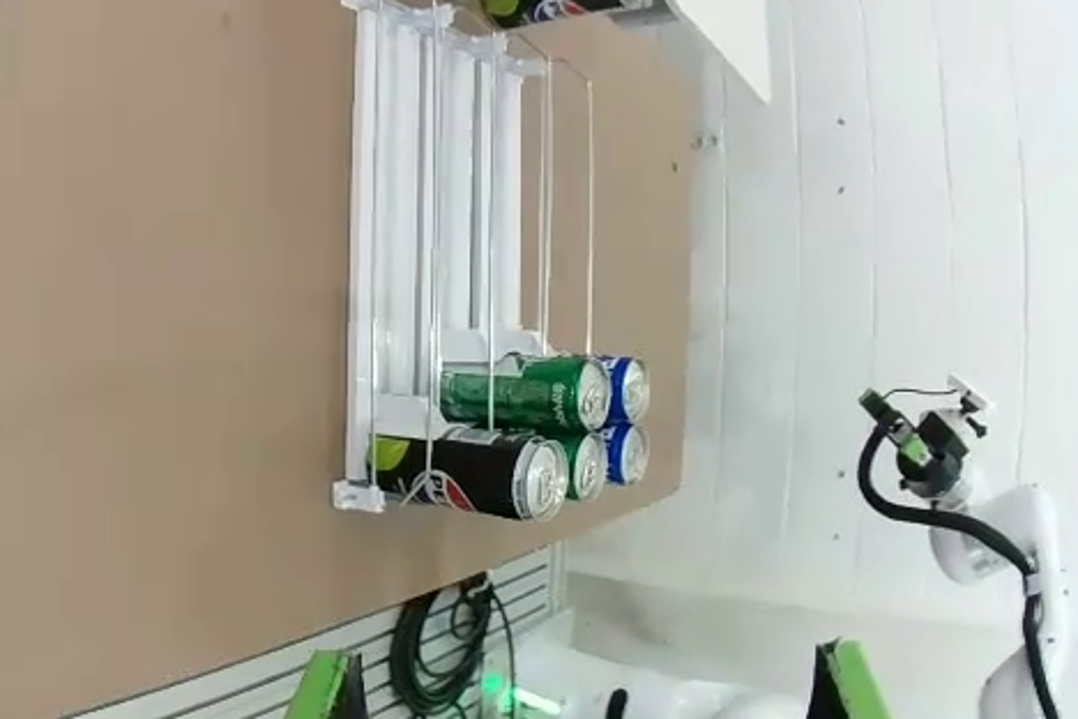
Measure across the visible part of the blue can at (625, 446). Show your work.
Actual size ≈ 4.8 cm
Edge pixels: (624, 424), (628, 482)
Size in pixels = √((628 - 624)² + (482 - 424)²) = 58 px
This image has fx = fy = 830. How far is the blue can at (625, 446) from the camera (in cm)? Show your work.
Depth = focal length · actual size / size in pixels = 830 · 4.8 / 58 = 68.7 cm
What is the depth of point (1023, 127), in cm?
153.5
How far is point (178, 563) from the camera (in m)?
0.48
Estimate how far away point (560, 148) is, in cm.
80.8
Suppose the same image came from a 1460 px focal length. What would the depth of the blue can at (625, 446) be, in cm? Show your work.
Depth = focal length · actual size / size in pixels = 1460 · 4.8 / 58 = 120.8 cm
